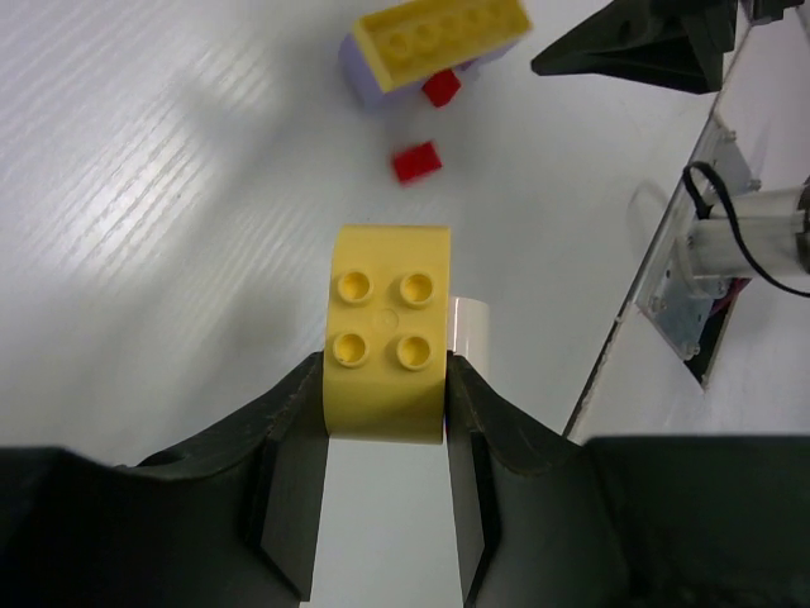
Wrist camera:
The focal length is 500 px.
Input: Using a camera frame where z increases straight out from the lens, is the z value of the purple brick located at <361, 79> larger than that of the yellow studded square brick located at <386, 332>?
Output: Yes.
Input: If you scatter-plot the objects' pixel coordinates on matplotlib's default y-up axes without inverting them, which of the purple brick located at <361, 79> or the yellow studded square brick located at <386, 332> is plotted higher?
Output: The yellow studded square brick.
Input: Would the purple brick located at <361, 79> need a longer hook than the yellow studded square brick located at <386, 332> to pull it in to the camera?
Output: Yes.
